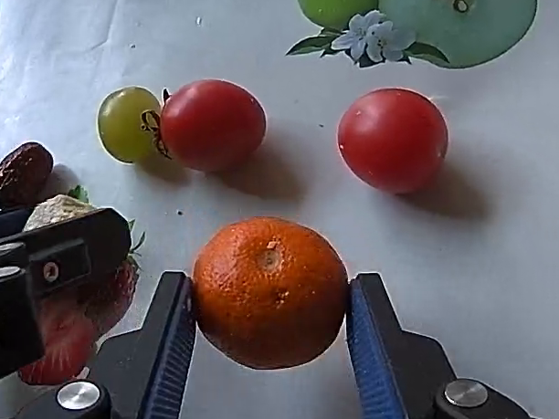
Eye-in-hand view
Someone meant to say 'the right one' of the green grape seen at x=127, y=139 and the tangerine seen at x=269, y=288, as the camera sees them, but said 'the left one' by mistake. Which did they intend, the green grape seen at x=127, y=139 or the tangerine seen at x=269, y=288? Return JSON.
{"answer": "the tangerine"}
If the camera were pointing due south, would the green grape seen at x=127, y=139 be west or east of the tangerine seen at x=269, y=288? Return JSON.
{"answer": "east"}
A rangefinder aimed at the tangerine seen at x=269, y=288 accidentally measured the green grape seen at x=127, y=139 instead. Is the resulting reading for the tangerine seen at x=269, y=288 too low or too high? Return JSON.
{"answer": "too high"}
